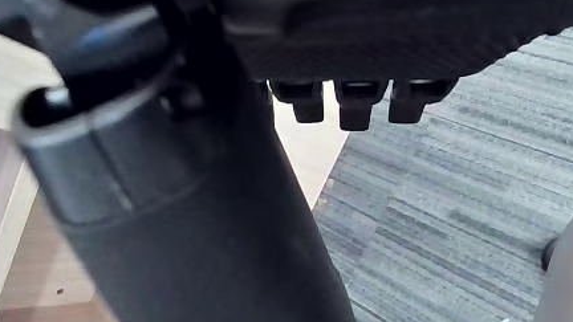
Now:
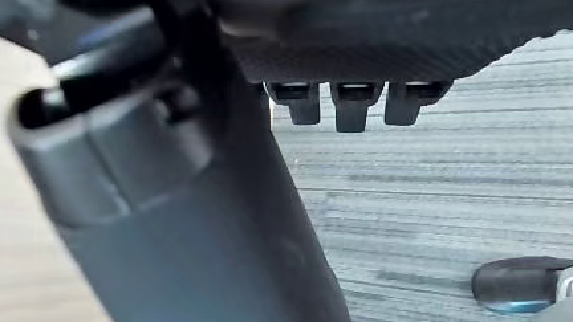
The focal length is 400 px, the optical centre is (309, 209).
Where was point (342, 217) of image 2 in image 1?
[437, 148]
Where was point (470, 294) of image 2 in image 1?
[537, 262]
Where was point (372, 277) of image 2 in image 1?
[443, 214]
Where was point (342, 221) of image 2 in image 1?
[435, 151]
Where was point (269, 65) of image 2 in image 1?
on the gripper
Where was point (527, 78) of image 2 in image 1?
out of view
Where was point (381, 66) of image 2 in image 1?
on the gripper
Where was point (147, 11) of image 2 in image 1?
on the gripper
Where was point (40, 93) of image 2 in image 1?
on the gripper
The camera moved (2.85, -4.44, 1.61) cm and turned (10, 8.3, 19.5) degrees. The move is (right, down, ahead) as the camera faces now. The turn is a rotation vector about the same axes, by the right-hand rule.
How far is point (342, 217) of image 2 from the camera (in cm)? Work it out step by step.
Match in image 1: (437, 148)
Lens distortion: small
Without the rotation = (437, 148) rotated by (-10, -8.3, -19.5) degrees = (360, 190)
Shift in y = 190 − 217 = -27 px
Pixels from centre = 190 − 209 = -19 px
Depth = (focal length × move down − pixels from centre × move ahead) / shift = (400 × (-4.44) − (-19) × 1.61) / (-27) = (-1776 − (-30.59)) / (-27) = -1745.41 / (-27) = 64.6 cm
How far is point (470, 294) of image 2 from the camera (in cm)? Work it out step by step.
Match in image 1: (537, 262)
Lens distortion: small
Without the rotation = (537, 262) rotated by (-10, -8.3, -19.5) degrees = (486, 260)
Shift in y = 260 − 294 = -34 px
Pixels from centre = 260 − 209 = 51 px
Depth = (focal length × move down − pixels from centre × move ahead) / shift = (400 × (-4.44) − 51 × 1.61) / (-34) = (-1776 − 82.11) / (-34) = -1858.11 / (-34) = 54.7 cm
